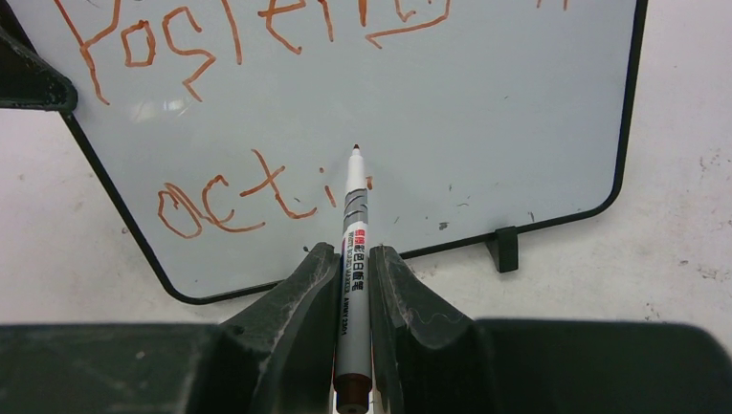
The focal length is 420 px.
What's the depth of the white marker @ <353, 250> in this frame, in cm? 14.6 cm
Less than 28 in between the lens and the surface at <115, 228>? yes
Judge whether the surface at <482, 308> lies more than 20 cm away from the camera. yes
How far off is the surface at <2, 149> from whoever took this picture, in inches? 15.7 in
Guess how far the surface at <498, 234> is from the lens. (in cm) 26.4 cm
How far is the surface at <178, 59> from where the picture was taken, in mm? 199 mm
